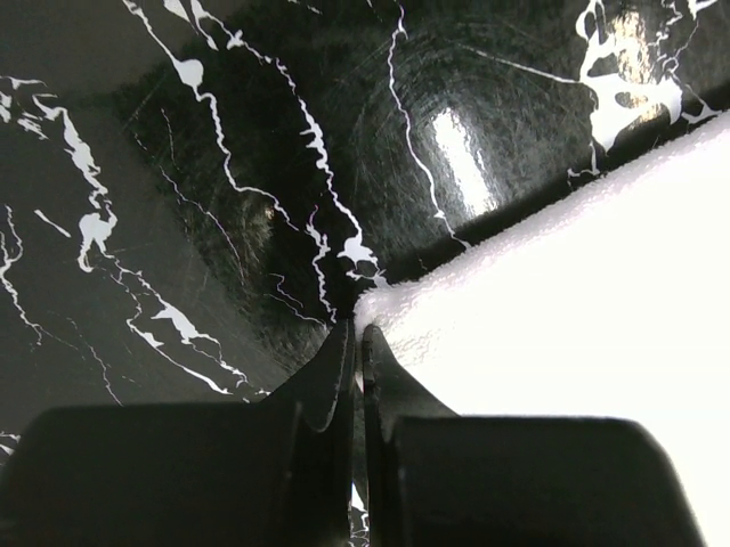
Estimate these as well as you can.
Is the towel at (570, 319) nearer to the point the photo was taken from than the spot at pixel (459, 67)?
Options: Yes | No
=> No
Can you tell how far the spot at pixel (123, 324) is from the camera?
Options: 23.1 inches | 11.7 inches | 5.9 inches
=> 5.9 inches
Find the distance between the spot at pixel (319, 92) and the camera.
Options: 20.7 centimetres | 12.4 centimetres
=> 12.4 centimetres
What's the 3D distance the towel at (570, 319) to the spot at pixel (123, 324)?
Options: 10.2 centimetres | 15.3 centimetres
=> 15.3 centimetres
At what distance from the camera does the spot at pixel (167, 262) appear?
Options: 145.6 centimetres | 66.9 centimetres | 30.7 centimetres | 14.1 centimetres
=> 14.1 centimetres
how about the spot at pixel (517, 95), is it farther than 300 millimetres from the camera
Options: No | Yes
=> No
